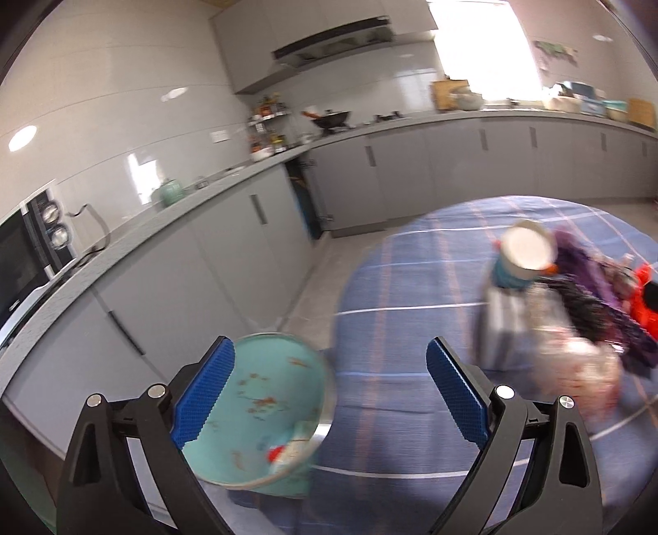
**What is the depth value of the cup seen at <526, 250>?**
17.0 cm

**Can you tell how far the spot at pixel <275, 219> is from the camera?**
124.4 cm

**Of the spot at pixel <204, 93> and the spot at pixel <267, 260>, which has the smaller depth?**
the spot at pixel <267, 260>

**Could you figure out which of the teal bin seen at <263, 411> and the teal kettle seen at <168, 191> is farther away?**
the teal kettle

